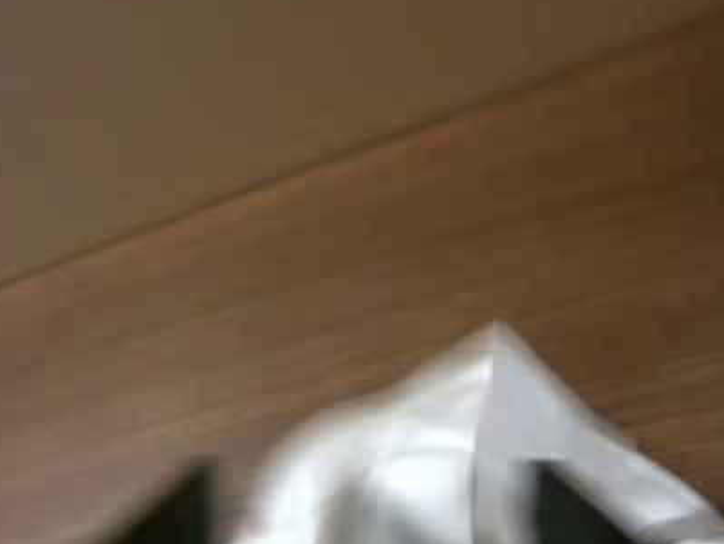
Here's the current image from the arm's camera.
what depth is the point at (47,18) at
Around 306 millimetres.
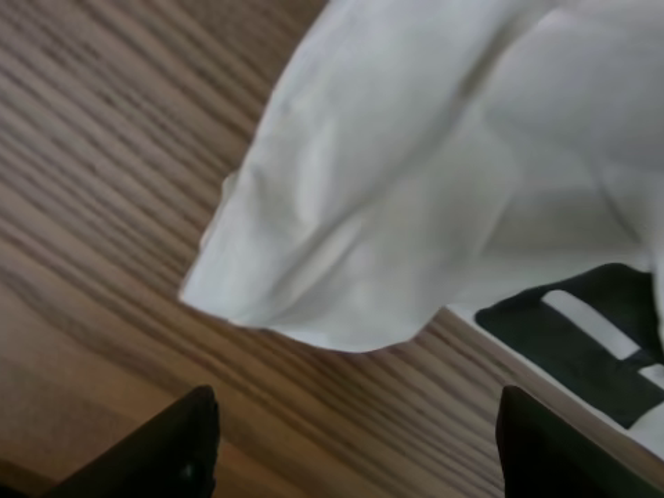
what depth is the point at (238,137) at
Around 130 millimetres.
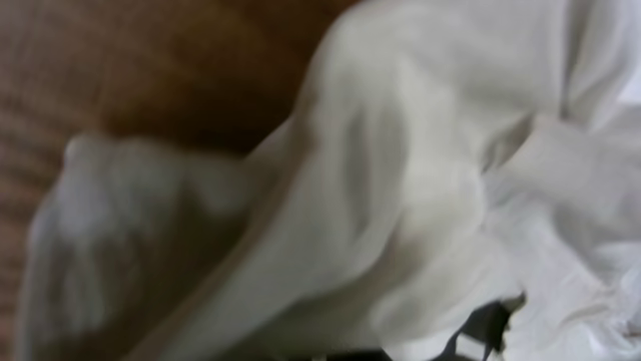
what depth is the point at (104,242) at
Around 71 millimetres.
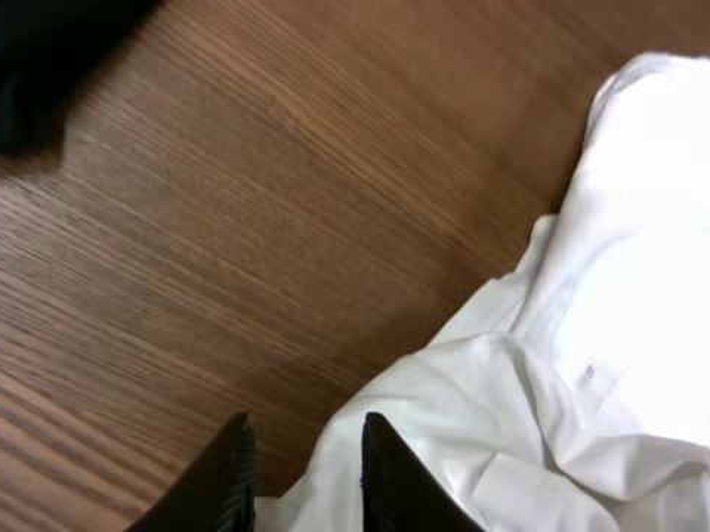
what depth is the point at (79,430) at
Around 137 millimetres.
